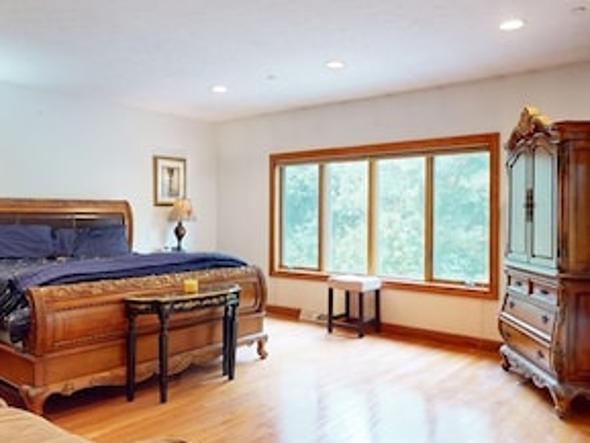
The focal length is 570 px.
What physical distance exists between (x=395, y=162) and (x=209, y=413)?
3338 mm

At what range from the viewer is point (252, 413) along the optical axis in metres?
3.42

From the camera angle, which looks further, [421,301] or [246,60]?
[421,301]

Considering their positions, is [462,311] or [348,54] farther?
[462,311]

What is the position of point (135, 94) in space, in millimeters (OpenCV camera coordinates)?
(-1590, -1261, 5653)

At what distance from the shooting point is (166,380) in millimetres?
3706

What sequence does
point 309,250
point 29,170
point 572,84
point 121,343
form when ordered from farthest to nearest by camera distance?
point 309,250
point 29,170
point 572,84
point 121,343

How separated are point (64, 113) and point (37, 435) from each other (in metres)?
4.39

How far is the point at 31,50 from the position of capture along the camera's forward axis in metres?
4.12

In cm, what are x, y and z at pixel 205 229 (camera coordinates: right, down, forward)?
(-113, 10, 714)

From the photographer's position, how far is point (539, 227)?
12.5 ft

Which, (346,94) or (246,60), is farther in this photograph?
(346,94)

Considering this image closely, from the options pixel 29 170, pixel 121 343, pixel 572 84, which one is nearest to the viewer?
pixel 121 343

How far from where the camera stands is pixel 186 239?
6877 millimetres

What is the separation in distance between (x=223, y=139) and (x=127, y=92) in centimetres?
179

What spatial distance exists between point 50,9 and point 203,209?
156 inches

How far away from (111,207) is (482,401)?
4.08m

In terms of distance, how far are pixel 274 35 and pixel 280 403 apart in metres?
2.39

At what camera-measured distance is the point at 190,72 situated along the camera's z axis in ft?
15.6

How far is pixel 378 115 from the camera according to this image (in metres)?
5.82

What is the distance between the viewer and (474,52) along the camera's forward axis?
165 inches

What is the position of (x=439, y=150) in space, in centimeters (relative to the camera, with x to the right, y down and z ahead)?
(136, -67, 539)

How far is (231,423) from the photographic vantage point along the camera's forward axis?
3260 millimetres
